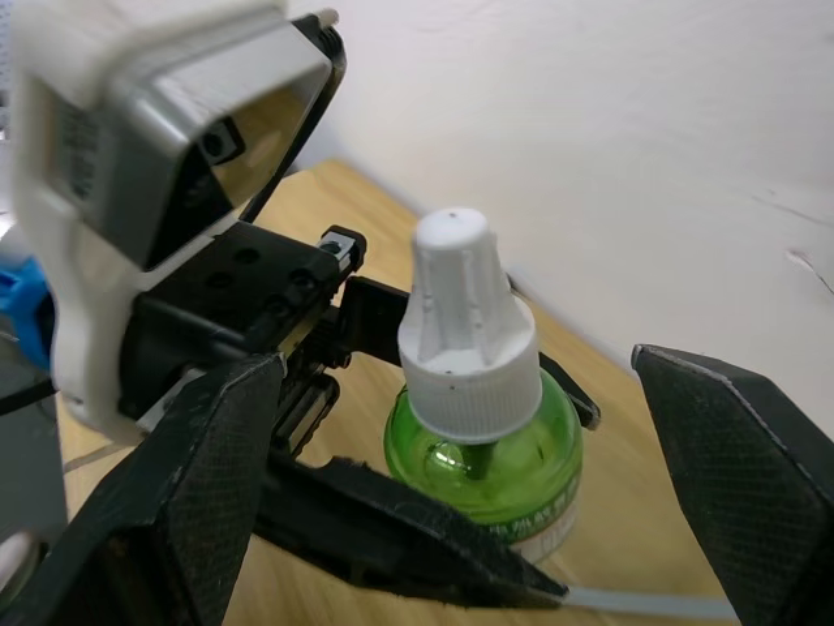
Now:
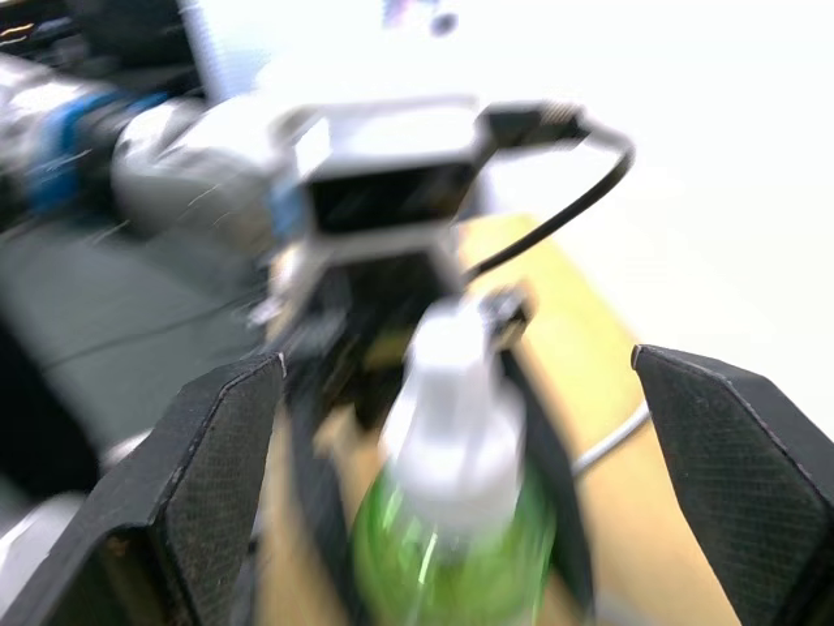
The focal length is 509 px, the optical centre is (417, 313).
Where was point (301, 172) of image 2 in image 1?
moved
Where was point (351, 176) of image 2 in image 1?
moved
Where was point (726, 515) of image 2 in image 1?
on the gripper
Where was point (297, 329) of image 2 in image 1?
moved
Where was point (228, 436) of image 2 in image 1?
on the gripper
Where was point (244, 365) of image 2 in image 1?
on the gripper
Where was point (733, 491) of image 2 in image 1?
on the gripper
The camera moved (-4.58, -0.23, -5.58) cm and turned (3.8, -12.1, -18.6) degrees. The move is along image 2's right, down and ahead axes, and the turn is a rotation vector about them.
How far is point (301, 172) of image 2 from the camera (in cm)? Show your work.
Match in image 1: it moved, so can't triangulate
Depth by eye ≈ 11.1 cm
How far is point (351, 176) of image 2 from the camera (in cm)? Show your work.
Match in image 1: it moved, so can't triangulate
Depth by eye ≈ 11.2 cm
